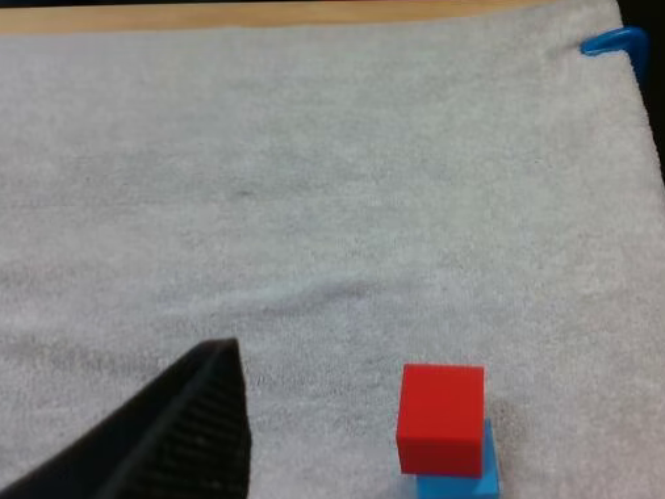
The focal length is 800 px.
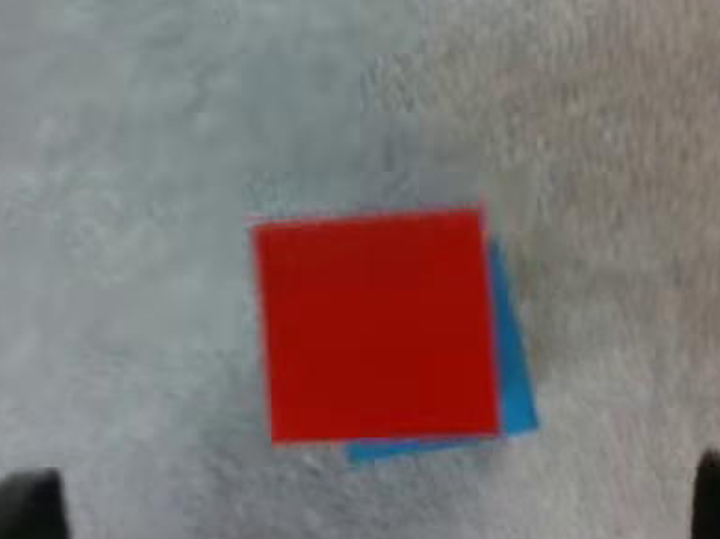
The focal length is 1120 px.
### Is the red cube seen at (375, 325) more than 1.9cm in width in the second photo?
yes

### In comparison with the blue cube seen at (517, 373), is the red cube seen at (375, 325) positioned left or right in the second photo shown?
left

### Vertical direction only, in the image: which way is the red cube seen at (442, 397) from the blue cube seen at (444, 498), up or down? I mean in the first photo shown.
up

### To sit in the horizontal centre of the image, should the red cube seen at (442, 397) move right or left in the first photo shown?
left

